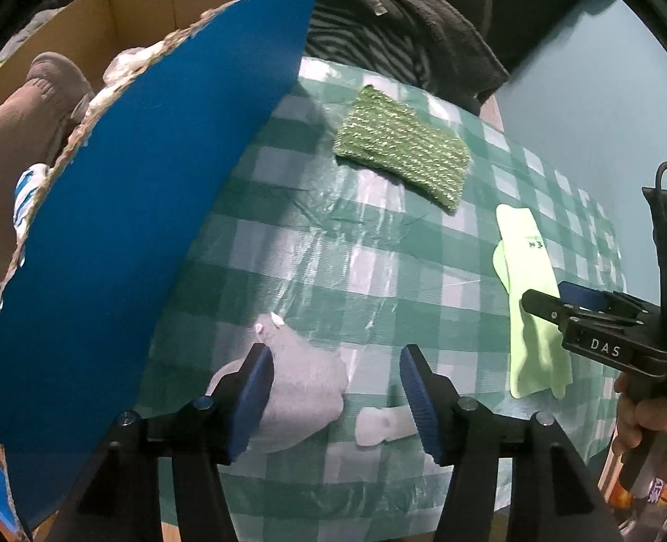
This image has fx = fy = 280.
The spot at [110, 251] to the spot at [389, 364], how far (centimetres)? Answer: Around 15 cm
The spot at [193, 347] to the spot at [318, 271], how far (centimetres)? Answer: Around 8 cm
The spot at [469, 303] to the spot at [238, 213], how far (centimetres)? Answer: Around 17 cm
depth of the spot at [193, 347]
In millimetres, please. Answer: Around 133 mm
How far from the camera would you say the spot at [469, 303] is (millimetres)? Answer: Around 180 mm
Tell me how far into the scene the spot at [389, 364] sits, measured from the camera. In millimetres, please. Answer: Around 156 mm
